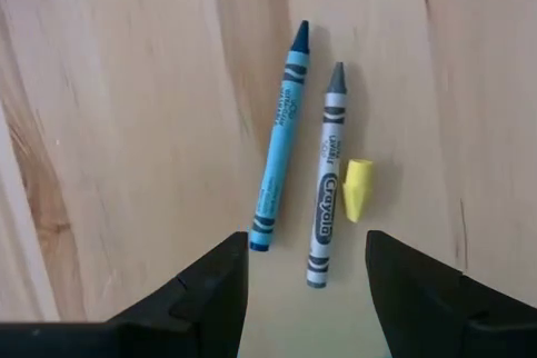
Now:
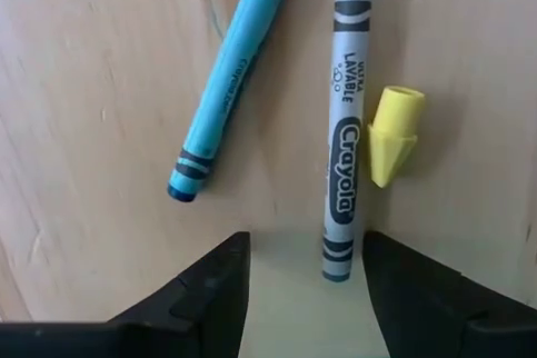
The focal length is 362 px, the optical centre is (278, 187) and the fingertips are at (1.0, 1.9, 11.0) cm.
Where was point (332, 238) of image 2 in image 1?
[315, 254]
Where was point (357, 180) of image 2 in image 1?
[334, 215]
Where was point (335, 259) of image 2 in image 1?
[316, 270]
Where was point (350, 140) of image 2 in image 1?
[330, 188]
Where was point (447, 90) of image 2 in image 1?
[390, 162]
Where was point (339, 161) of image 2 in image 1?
[323, 201]
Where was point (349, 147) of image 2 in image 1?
[330, 192]
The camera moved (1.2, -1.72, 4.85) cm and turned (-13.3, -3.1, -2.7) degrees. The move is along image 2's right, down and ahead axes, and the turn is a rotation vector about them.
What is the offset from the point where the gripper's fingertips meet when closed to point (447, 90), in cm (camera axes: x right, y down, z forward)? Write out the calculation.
Match in image 1: (390, 162)
Lens distortion: small
Corrected for the turn = (390, 162) rotated by (13.3, 3.1, 2.7) degrees = (421, 80)
Disparity in x = 421 − 447 = -26 px
Pixels from centre = 421 − 278 = 143 px
Depth = (focal length × move right − pixels from centre × move ahead) / disparity = (362 × 1.2 − 143 × 4.85) / (-26) = (434.4 − 693.55) / (-26) = -259.15 / (-26) = 10.0 cm
Right of the camera = (x − centre x) × depth / focal length = (447 − 278) × 10.0 / 362 = 4.7 cm
Down from the camera = (y − centre y) × depth / focal length = (90 − 187) × 10.0 / 362 = -2.7 cm
From the fingertips = (right, down, depth) − fingertips = (4.7, -2.7, 10.0) − (1.0, 1.9, 11.0) = (3.7, -4.6, -1.0) cm
Between the fingers? no
